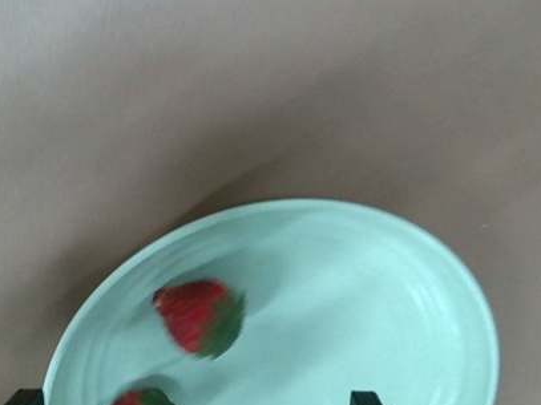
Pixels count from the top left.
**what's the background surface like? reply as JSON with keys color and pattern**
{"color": "brownish grey", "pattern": "plain"}

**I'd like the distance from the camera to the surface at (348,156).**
I'd say 21.6 centimetres.

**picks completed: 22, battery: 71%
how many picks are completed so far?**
22 picks

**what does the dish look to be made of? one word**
plastic

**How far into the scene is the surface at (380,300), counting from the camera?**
Close to 23.1 centimetres.

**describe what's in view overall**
A pale mint-green plate sits on a plain brownish surface, with two red strawberries on its left side, one of them cut off by the bottom edge. Small dark tips, probably the gripper's, show at the bottom of the frame.

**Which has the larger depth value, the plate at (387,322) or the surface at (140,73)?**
Farther: the plate at (387,322)

